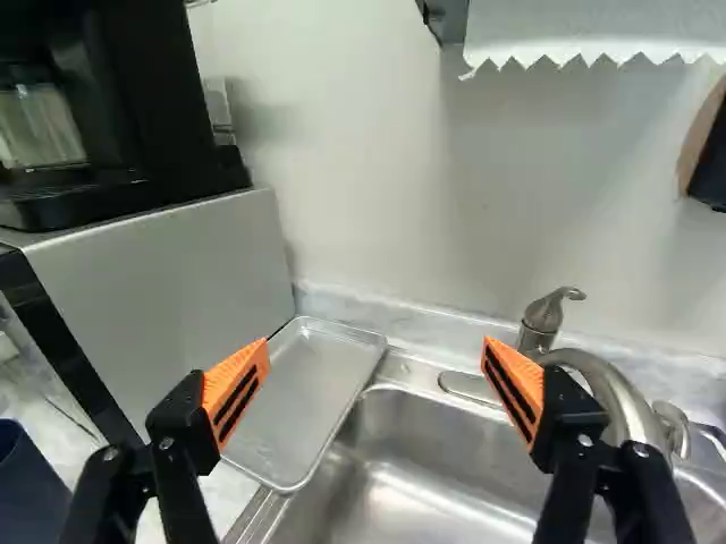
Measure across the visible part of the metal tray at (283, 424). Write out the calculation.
Actual size ~ 31.6 cm
Edge pixels: (254, 478), (338, 324)
Apparent size = sqrt((338 - 254)**2 + (478 - 324)**2) = 175 px
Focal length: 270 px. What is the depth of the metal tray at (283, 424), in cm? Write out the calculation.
Distance = focal length * actual size / apparent size = 270 * 31.6 / 175 = 48.8 cm
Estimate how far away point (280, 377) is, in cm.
49.8
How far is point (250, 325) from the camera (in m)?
0.504
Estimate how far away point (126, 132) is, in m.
0.299
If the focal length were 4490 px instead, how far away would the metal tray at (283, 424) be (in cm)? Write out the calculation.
Distance = focal length * actual size / apparent size = 4490 * 31.6 / 175 = 810.8 cm
